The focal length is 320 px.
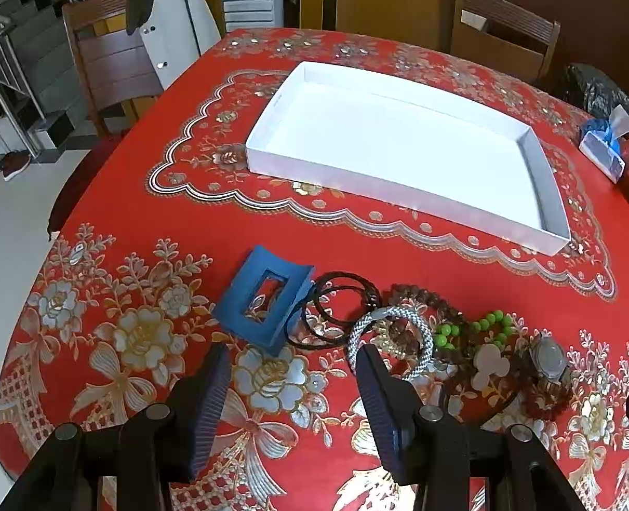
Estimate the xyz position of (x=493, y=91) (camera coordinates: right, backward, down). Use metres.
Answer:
(0.337, -0.473, -0.310)

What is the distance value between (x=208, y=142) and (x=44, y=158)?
202.9 centimetres

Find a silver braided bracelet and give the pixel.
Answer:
[426,348]

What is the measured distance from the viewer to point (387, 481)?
17.0cm

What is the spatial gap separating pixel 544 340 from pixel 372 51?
0.54 metres

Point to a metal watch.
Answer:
[548, 358]

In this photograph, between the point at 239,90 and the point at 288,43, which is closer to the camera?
the point at 239,90

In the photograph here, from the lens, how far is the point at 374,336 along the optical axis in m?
0.23

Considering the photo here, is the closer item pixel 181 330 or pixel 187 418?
pixel 187 418

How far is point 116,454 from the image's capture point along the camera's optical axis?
0.06 metres

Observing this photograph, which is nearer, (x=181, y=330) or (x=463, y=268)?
(x=181, y=330)

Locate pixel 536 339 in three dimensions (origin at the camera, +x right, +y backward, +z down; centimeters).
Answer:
(18.0, -20.7, 6.4)

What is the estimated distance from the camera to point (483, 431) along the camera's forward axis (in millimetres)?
71

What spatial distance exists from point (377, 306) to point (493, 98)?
47.0 cm

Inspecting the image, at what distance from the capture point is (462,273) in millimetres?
258

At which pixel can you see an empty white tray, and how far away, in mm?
(550,207), 287 mm

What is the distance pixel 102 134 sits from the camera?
0.85 metres

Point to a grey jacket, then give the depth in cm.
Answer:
(174,26), 64.4 cm

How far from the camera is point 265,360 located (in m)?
0.21

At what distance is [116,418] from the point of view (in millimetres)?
177

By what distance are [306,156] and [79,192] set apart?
0.77 meters

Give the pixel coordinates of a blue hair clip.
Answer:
(262, 304)
